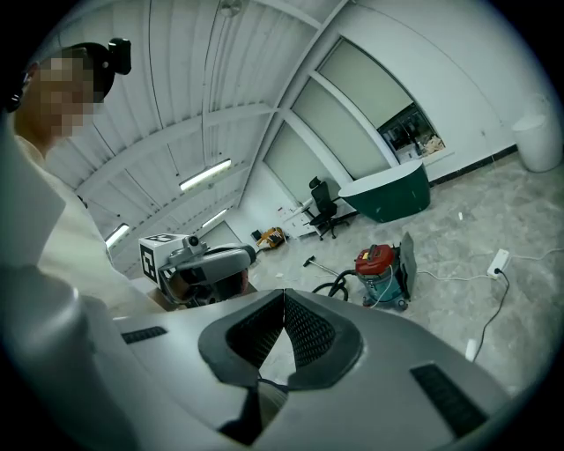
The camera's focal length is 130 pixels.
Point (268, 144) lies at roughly 312.3 centimeters from the camera.
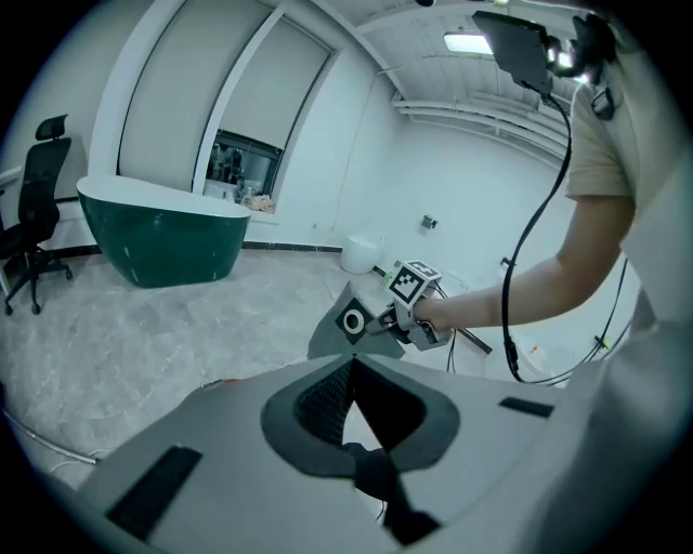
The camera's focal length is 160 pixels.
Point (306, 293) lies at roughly 143.1 centimeters from the camera.
